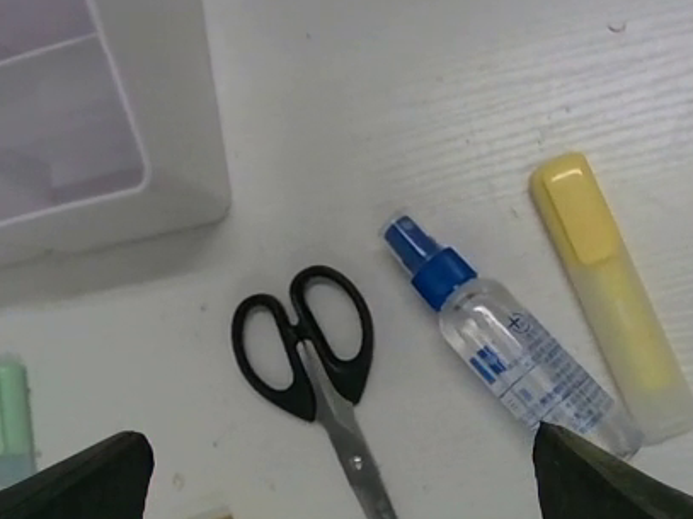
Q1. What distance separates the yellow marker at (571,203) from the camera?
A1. 10.3 inches

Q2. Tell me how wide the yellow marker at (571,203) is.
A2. 0.9 inches

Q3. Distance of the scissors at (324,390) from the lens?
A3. 11.7 inches

